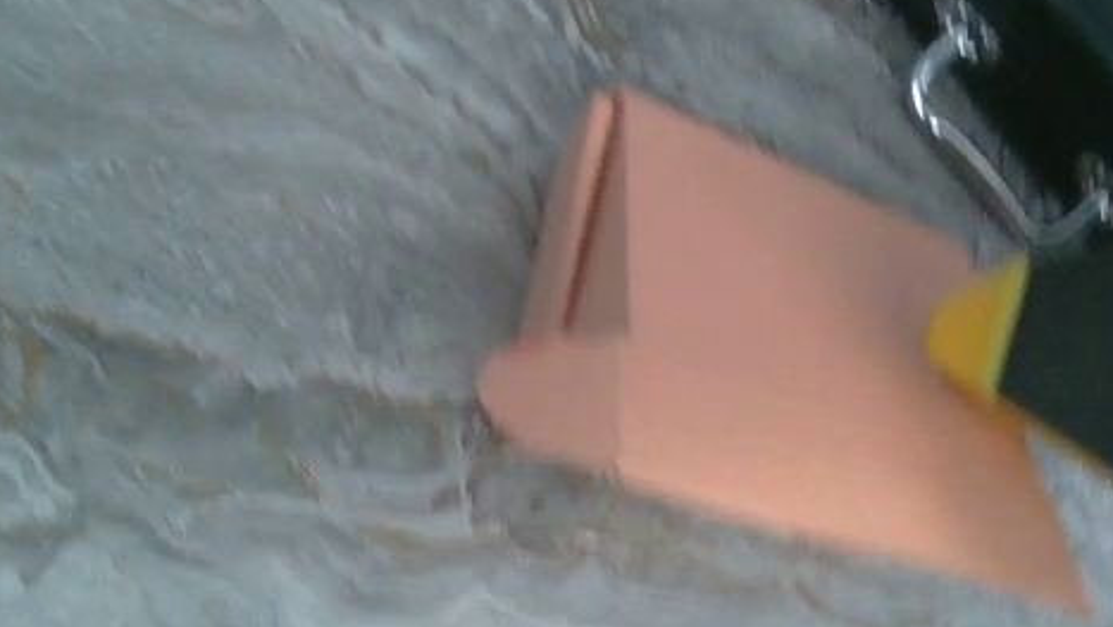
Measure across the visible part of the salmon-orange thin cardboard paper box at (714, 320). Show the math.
True size ≈ 15.2 cm
Edge pixels: (536, 255), (1022, 433)
Size in pixels = √((1022 - 536)² + (433 - 255)²) = 518 px
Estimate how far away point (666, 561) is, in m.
0.30
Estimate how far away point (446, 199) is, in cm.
29.6
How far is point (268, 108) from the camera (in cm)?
27.8
